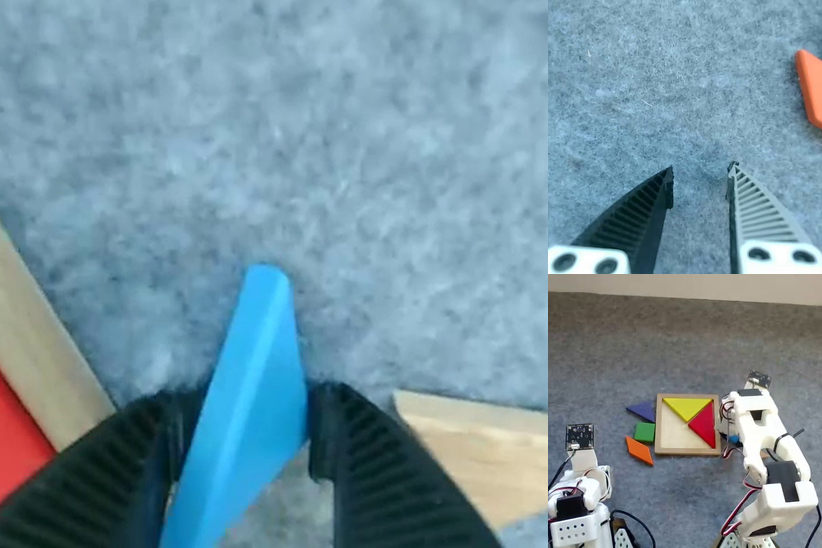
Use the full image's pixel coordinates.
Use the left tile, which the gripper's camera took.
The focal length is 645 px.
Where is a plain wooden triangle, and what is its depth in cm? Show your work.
Position in the image: (514, 455)
Opposite edges: (516, 522), (533, 411)
Span in pixels = √((533 - 516)² + (522 - 411)²) = 112 px
True span ≈ 2.1 cm
Distance from the camera = focal length · true span / span in pixels = 645 · 2.1 / 112 = 12.1 cm
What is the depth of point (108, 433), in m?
0.103
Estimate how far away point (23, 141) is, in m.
0.101
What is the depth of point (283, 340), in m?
0.102
